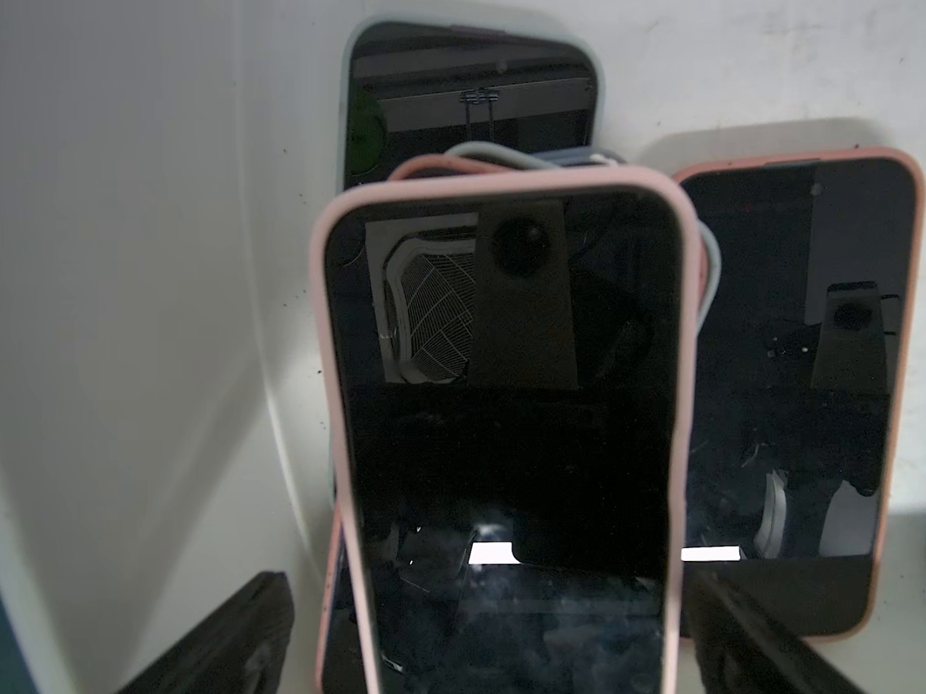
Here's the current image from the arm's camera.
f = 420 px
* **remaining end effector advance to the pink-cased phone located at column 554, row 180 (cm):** 2.4
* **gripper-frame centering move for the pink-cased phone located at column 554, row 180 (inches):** 0.5 to the right, 3.2 up
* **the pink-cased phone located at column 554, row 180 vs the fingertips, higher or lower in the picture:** higher
